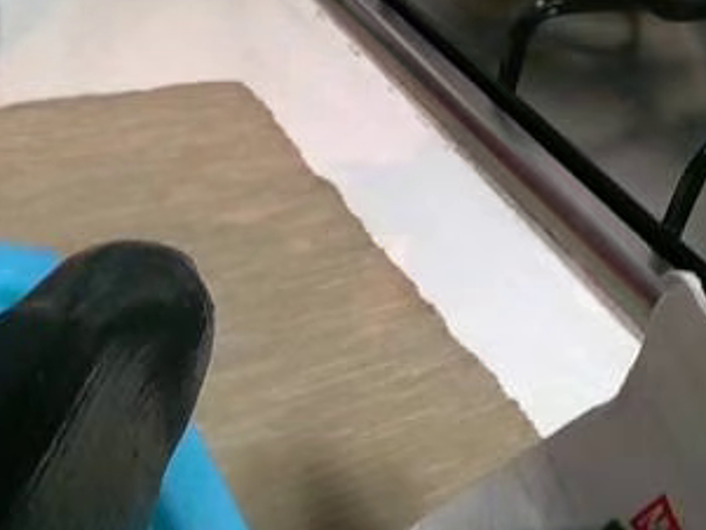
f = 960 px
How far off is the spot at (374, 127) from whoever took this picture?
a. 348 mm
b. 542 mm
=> a. 348 mm
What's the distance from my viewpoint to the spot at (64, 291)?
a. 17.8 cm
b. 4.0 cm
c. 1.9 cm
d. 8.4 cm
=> d. 8.4 cm
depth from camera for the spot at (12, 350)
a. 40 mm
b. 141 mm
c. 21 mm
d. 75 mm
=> d. 75 mm
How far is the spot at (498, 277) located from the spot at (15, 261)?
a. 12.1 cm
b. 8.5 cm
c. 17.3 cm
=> c. 17.3 cm
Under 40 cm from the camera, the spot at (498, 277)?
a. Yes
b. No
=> a. Yes
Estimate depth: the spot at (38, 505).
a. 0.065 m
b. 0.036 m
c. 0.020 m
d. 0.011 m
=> a. 0.065 m
